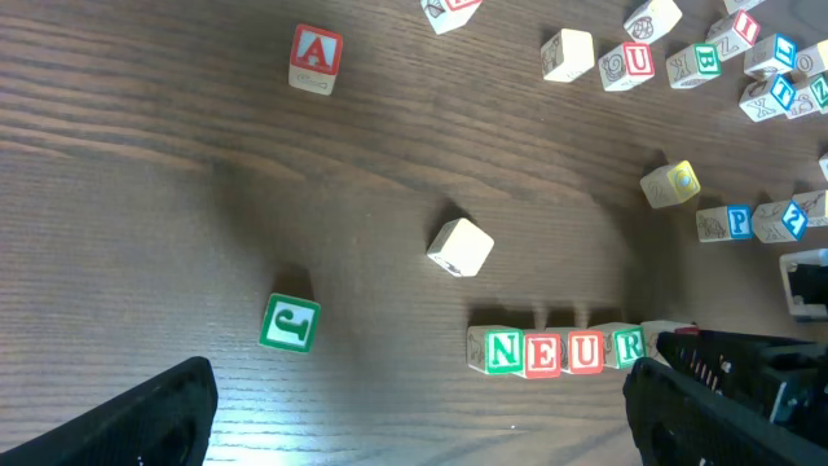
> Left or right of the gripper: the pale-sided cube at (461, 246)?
right
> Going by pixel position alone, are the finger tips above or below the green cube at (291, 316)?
below
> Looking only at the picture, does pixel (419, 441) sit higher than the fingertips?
no
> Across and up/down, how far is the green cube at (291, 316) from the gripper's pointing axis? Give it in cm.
7.3 centimeters left, then 8.1 centimeters down
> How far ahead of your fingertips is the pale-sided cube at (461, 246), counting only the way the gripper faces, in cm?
18.3 centimeters
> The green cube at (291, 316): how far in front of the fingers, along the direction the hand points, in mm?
131 millimeters
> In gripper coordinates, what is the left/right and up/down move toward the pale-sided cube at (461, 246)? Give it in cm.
3.1 centimeters right, then 6.2 centimeters down
